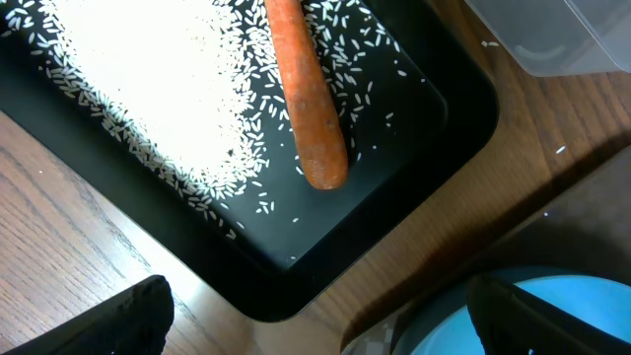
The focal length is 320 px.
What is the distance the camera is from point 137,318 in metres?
0.082

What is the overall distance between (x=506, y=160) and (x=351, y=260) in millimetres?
129

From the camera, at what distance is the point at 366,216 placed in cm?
20.6

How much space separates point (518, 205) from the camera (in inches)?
8.83

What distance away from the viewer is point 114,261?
0.218 metres

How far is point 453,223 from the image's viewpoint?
224mm

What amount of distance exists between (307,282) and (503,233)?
145mm

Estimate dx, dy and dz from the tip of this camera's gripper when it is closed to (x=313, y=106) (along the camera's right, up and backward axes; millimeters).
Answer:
(-2, 73, -83)

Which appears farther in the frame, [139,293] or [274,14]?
[274,14]

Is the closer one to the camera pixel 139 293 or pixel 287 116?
pixel 139 293

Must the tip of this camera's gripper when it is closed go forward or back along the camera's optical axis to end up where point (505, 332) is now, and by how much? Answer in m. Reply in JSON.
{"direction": "back", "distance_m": 0.021}

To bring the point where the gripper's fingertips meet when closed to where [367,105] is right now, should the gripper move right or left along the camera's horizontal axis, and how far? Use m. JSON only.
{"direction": "right", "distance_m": 0.032}

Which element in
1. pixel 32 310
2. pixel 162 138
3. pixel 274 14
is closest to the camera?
pixel 274 14

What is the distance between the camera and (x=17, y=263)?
21.5 centimetres

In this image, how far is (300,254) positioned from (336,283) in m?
0.036

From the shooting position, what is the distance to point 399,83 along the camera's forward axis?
200 mm

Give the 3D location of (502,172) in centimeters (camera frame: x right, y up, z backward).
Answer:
(12.6, 0.4, -21.8)

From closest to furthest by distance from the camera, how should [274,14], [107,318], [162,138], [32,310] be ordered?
[107,318]
[274,14]
[162,138]
[32,310]

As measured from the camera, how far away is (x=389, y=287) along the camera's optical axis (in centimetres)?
23.2

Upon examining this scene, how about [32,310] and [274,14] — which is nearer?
[274,14]

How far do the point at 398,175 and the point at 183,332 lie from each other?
192 mm

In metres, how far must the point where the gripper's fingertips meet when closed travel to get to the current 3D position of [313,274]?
0.108

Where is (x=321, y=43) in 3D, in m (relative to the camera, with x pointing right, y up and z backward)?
(0.002, 0.081, -0.192)

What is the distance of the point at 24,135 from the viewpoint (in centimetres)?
19.7

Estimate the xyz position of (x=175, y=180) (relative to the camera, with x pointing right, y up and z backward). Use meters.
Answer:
(-0.091, -0.002, -0.204)

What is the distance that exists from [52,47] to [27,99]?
3.5 cm

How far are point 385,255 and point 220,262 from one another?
4.43 inches
